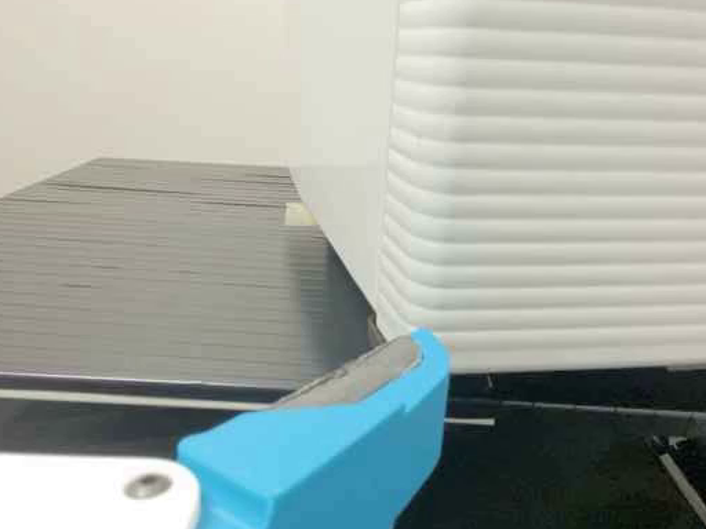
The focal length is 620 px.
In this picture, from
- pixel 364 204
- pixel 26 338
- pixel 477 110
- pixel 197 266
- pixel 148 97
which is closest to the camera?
pixel 477 110

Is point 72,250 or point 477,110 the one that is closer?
point 477,110

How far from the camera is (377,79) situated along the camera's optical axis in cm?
25.1

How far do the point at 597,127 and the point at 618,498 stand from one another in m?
0.405

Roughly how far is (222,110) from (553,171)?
2.987 feet

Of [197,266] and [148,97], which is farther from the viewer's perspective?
[148,97]

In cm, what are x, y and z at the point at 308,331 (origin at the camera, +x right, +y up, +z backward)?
(-2.6, -3.8, -35.3)

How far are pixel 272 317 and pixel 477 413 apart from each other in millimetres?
141

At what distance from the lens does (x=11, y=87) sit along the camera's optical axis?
1.026 metres

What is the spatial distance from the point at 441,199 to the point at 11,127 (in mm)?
1062

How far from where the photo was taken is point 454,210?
203 mm

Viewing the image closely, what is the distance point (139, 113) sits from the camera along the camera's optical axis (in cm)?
103.9

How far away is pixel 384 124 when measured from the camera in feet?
0.790

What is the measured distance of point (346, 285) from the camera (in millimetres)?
433

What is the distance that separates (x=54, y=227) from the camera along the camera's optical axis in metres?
0.550

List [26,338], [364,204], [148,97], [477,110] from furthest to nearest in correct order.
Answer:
[148,97], [26,338], [364,204], [477,110]

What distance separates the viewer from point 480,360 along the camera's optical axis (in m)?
0.222

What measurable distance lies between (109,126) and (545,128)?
3.250 ft

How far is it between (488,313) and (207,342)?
17.2cm

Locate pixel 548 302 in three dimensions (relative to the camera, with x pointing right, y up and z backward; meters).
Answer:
(0.068, -0.013, -0.218)

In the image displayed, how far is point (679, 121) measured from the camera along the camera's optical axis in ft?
0.660

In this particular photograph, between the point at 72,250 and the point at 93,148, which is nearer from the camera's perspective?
the point at 72,250

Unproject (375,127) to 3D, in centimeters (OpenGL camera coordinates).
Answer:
(0.9, 5.6, -25.4)
